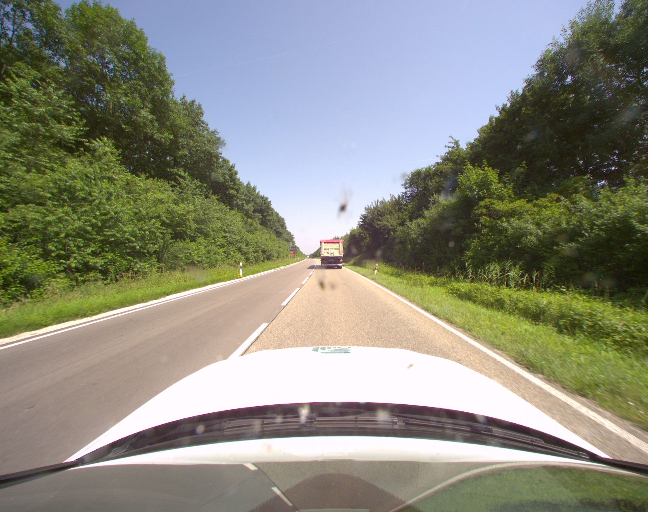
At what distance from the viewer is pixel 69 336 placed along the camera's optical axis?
15.2 feet

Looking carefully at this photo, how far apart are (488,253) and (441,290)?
3103 mm

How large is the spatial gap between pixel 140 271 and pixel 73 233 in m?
3.19

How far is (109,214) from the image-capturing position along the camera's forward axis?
11130mm

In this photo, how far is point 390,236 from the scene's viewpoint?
29220mm

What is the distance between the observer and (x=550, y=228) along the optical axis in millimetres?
8702

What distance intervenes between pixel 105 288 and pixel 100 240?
324 cm

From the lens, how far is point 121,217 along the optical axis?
1238 cm

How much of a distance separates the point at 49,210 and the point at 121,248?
3.18 metres

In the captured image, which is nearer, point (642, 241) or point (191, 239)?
point (642, 241)

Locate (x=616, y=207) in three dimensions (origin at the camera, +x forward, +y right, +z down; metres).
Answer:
(6.61, 7.85, -1.27)

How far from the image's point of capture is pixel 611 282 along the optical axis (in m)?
7.40

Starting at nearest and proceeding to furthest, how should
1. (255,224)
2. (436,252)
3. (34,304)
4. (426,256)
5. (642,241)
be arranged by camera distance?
(642,241) < (34,304) < (436,252) < (426,256) < (255,224)

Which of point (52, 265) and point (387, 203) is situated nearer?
point (52, 265)

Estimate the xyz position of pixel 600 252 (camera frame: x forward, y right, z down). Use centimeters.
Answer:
(702, 789, -5)

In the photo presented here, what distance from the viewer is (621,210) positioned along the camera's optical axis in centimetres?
674

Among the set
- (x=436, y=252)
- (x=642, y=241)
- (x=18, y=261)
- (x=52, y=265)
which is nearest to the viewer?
(x=642, y=241)

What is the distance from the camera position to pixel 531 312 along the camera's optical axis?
230 inches

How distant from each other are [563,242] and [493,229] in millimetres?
4449

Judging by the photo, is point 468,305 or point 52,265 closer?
point 468,305

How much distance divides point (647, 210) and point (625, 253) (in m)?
1.95

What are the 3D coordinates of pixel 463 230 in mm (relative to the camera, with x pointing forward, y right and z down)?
(15201, 8434, -1492)

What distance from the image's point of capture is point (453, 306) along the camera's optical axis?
682 cm
